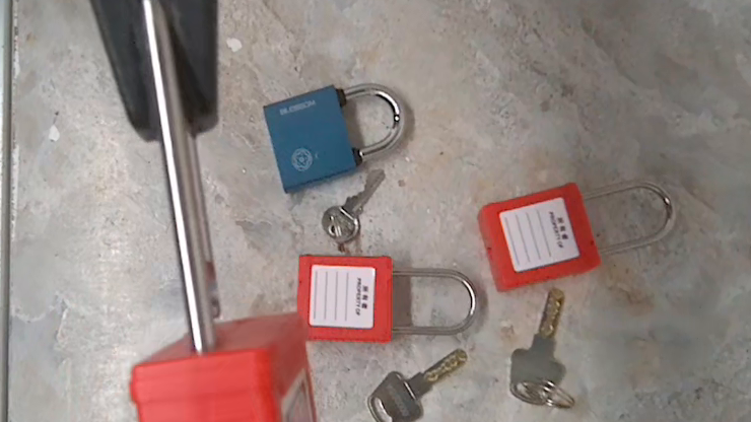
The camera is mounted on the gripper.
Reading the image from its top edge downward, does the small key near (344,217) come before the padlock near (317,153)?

no

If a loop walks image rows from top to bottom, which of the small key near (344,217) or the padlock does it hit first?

the padlock

